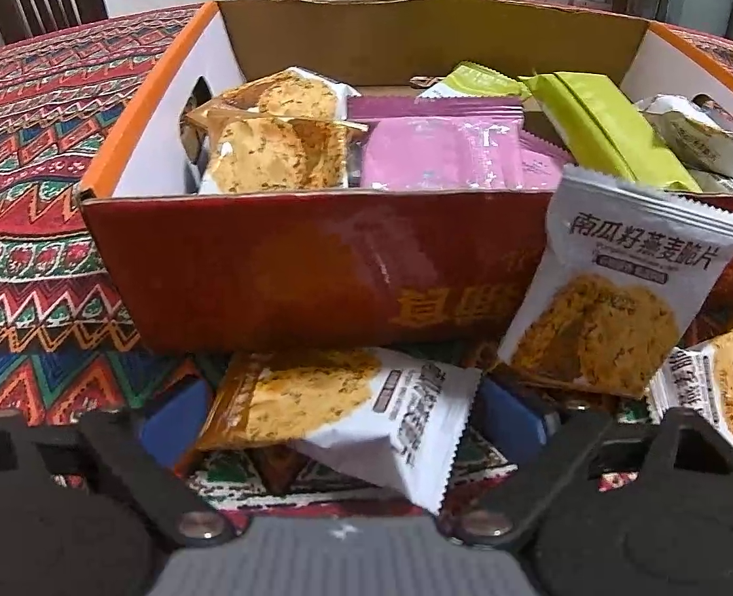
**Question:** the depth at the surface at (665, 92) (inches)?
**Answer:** Around 11.1 inches.

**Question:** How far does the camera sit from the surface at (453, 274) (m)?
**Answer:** Around 0.140 meters.

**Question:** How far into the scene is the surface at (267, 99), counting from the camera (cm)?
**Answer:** Around 18.9 centimeters.

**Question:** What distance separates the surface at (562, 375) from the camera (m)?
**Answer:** Around 0.147 meters.

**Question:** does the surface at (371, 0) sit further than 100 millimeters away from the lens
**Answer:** Yes.

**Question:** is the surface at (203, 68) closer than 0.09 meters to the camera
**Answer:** No.

